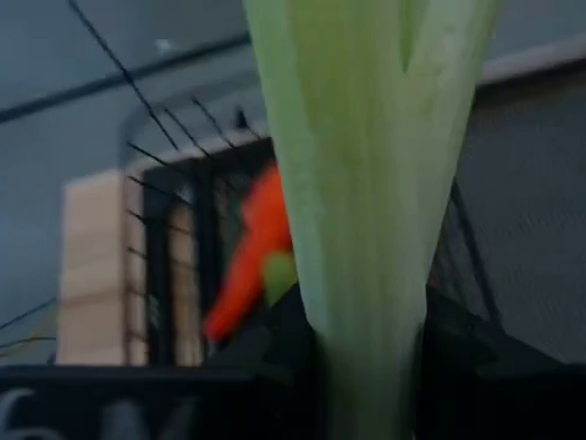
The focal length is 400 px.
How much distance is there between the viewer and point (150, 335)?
37.3 centimetres

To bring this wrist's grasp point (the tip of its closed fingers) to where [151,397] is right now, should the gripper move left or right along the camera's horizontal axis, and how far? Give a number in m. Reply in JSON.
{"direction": "left", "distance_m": 0.030}

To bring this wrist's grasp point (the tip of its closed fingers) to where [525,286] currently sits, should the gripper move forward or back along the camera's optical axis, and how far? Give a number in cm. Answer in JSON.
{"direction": "forward", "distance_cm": 20.1}

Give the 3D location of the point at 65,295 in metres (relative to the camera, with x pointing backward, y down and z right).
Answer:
(-0.432, 0.079, -0.239)

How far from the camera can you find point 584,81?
0.35 metres

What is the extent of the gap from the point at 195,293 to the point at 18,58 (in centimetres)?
218.3

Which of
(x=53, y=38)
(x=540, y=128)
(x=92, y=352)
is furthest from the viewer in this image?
(x=53, y=38)

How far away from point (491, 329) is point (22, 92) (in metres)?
2.30

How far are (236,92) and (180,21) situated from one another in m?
0.51

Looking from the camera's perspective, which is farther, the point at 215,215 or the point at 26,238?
the point at 26,238

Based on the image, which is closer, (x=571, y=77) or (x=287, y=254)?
(x=287, y=254)

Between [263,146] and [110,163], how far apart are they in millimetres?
1393

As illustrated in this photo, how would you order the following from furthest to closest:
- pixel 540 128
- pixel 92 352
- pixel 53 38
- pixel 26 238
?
pixel 53 38
pixel 26 238
pixel 92 352
pixel 540 128

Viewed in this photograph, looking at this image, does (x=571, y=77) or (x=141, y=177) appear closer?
(x=571, y=77)

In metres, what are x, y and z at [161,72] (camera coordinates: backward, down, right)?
(-1.684, -0.611, -0.541)

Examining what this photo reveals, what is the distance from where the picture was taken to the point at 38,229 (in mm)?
1609

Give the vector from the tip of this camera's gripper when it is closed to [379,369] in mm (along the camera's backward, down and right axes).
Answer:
(31, 10, -1)

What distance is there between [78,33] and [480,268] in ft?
7.12

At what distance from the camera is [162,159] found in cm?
42.7

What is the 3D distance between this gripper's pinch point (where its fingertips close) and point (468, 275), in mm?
254

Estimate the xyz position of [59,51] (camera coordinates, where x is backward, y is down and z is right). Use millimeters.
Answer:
(-1914, -781, -1082)

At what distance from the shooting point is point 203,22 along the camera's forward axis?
1.71 m

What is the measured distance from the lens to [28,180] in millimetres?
1706

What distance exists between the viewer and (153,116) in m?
1.61

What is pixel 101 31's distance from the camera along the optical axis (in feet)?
6.16

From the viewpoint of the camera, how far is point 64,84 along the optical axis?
6.011 ft

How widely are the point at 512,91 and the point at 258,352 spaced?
0.39 metres
